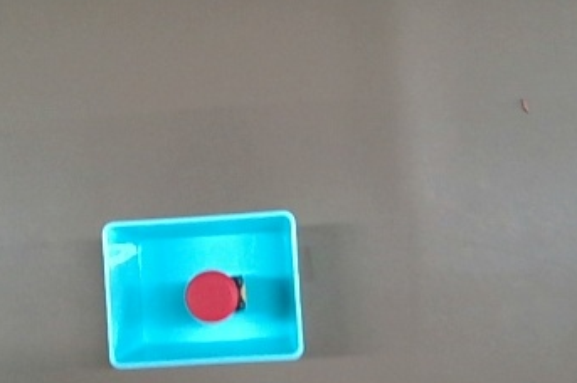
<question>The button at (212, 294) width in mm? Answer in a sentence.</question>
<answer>To grasp the button at (212, 294), the gripper must open about 43 mm.</answer>
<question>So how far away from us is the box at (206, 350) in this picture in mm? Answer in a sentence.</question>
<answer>The range from the camera to the box at (206, 350) is 513 mm.</answer>
